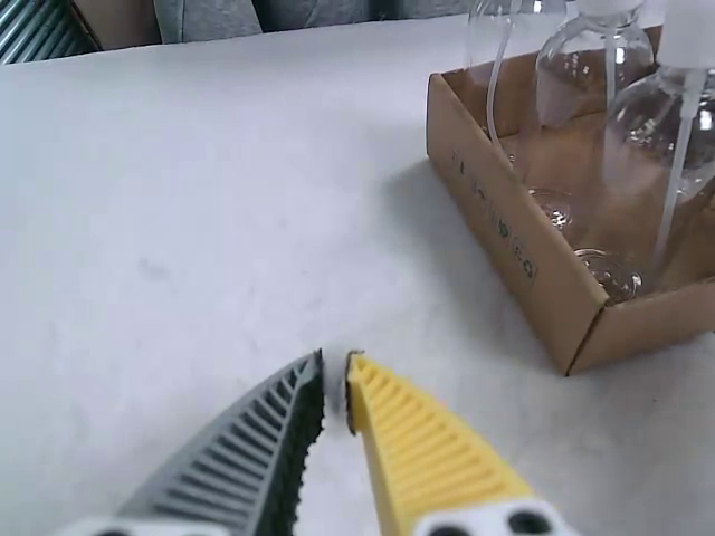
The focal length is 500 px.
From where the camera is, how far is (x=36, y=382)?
21.8cm

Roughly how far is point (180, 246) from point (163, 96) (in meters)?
0.159

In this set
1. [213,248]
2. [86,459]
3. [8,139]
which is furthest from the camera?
[8,139]

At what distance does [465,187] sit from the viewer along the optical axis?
10.03 inches

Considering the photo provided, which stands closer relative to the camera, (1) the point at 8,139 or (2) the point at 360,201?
(2) the point at 360,201

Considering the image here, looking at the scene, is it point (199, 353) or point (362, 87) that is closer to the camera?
point (199, 353)

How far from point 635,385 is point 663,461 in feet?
0.097

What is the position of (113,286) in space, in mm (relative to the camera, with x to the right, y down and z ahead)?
(-122, 9, 250)

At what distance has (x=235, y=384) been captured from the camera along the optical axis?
0.692 ft

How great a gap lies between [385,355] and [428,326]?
0.024 meters

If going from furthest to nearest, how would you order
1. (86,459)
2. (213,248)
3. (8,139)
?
(8,139)
(213,248)
(86,459)

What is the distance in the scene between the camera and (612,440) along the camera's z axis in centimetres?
18.4

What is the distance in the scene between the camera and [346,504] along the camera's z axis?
17.7 centimetres

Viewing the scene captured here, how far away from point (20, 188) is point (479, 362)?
0.288 metres

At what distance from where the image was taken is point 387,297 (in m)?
0.234

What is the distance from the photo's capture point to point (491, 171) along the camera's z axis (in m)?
0.224

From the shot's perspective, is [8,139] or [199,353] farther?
[8,139]

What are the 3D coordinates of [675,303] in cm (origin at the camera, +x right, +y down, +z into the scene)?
(11.0, 1.2, 17.7)

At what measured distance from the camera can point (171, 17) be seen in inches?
16.52

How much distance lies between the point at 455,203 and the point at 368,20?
0.237 metres

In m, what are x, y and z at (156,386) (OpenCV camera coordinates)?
(-0.085, 0.050, 0.213)

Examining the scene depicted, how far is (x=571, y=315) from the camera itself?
0.608 feet

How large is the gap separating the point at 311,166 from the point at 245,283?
9.1 cm
